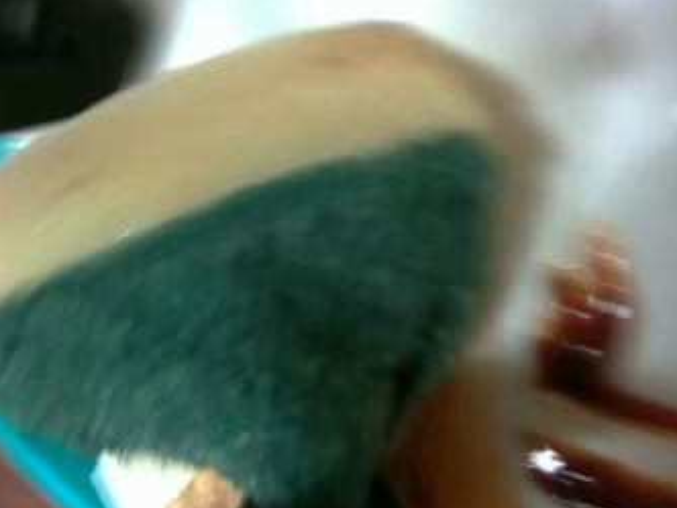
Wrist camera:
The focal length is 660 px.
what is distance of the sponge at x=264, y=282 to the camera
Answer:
6.4 centimeters
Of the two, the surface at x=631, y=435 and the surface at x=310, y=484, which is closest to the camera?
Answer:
The surface at x=310, y=484
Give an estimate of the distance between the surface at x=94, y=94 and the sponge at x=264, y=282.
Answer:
5.6 centimeters
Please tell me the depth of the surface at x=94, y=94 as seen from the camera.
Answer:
10.2 centimeters
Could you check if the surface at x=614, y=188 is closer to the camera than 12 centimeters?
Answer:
Yes
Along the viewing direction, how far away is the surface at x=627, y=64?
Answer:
7.6 centimeters
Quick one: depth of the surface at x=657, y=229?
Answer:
7.9 centimeters
